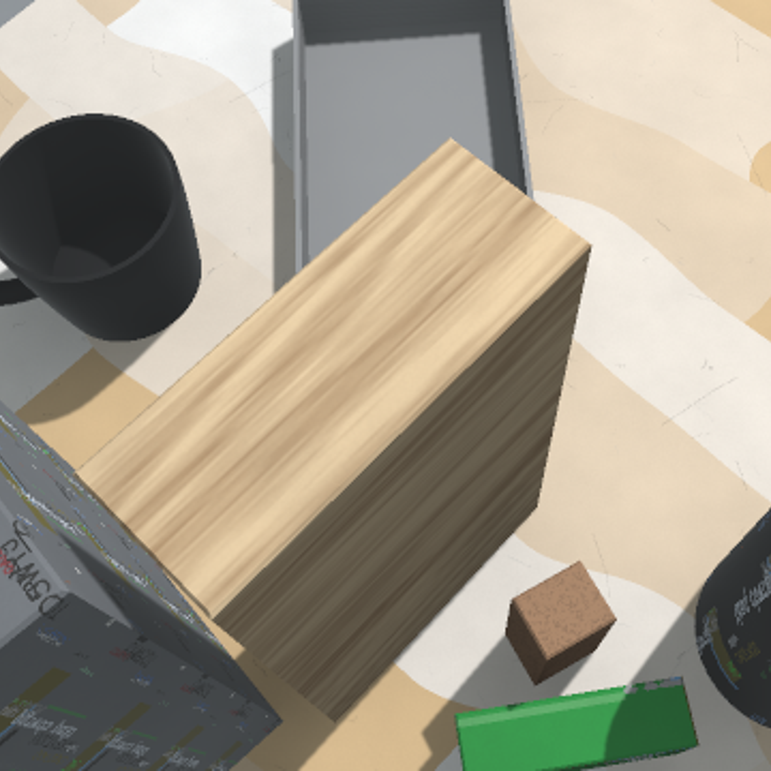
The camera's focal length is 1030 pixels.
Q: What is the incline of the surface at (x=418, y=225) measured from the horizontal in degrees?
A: 0°
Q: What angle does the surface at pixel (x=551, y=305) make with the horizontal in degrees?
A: 90°
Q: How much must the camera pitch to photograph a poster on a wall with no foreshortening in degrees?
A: 66°
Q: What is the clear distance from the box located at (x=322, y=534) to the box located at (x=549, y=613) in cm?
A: 2.2 centimeters
